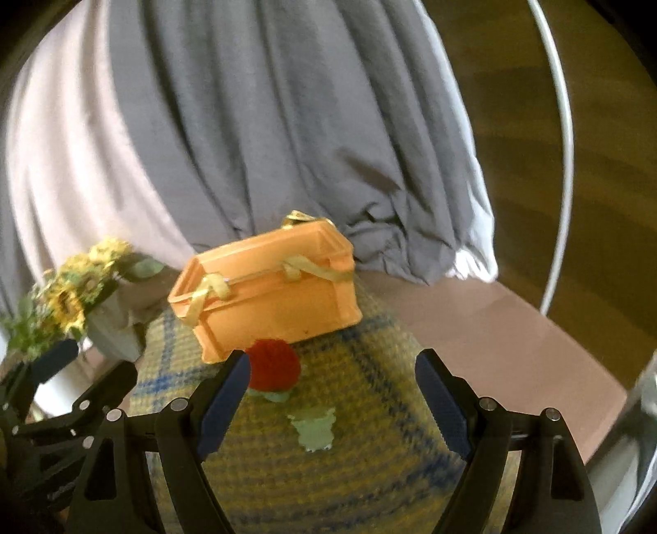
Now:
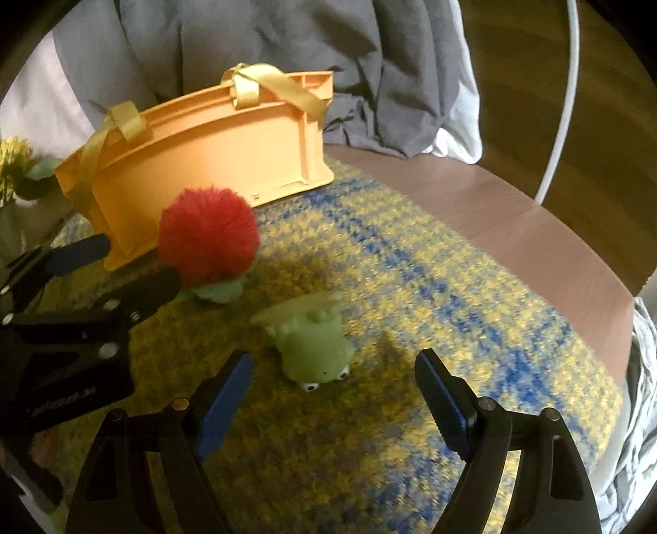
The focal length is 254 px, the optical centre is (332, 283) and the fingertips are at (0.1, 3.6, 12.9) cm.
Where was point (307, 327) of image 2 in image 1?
[310, 425]
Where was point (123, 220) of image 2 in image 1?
[216, 337]
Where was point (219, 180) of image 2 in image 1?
[280, 321]
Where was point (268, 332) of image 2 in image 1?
[292, 423]
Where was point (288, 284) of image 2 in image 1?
[314, 396]
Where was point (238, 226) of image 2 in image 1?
[287, 365]
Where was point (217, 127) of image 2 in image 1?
[276, 293]
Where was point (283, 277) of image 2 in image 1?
[313, 392]
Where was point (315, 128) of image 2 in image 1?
[344, 285]
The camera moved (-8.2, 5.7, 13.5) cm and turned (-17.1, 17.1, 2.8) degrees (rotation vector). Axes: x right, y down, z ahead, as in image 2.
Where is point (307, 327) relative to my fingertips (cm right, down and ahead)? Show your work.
Same point in image 1: (310, 425)
Lens distortion: significant, but it mostly cancels in the depth
Without the rotation = (310, 425) rotated by (17.1, -17.1, -2.8) degrees = (241, 346)
Disparity in x = 241 - 307 = -66 px
Pixels from centre = 241 - 332 = -91 px
Depth = (focal length * move right - pixels from centre * move ahead) / disparity = (254 * (-8.2) - (-91) * 13.5) / (-66) = (-2082.8 - (-1228.5)) / (-66) = -854.3 / (-66) = 12.9 cm
Right of the camera = (x - centre x) * depth / focal length = (307 - 332) * 12.9 / 254 = -1.3 cm
Down from the camera = (y - centre y) * depth / focal length = (327 - 283) * 12.9 / 254 = 2.2 cm
From the fingertips = (right, down, depth) - fingertips = (-1.3, 2.2, 12.9) - (0.1, 3.6, 12.9) = (-1.4, -1.4, 0.0) cm
Is that point where the fingertips would close? maybe
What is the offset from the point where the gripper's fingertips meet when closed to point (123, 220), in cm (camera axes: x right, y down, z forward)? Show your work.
Same point in image 1: (216, 337)
Lens distortion: too large to triangulate
Estimated depth ~ 18.2 cm
Right of the camera ~ -20.8 cm
Down from the camera ~ -6.2 cm
From the fingertips = (right, down, depth) - fingertips = (-20.8, -6.2, 18.2) - (0.1, 3.6, 12.9) = (-20.9, -9.8, 5.3) cm
Is that point where the fingertips would close? no
